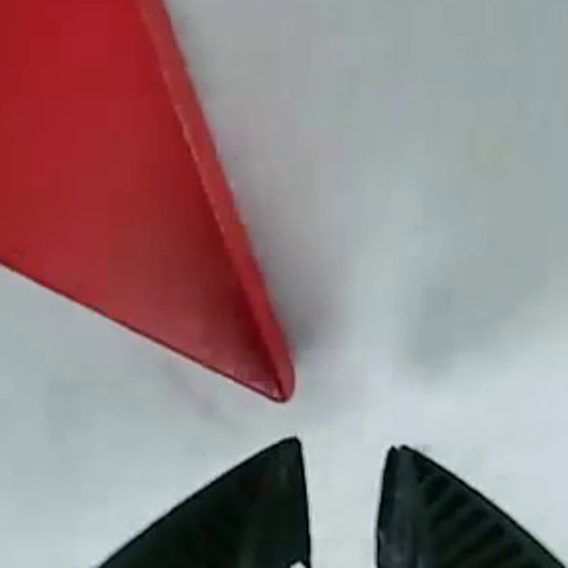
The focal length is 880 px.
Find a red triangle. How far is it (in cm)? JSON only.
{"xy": [28, 128], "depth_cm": 12.5}
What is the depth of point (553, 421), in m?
0.152
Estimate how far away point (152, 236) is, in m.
0.130
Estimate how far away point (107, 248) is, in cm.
13.1
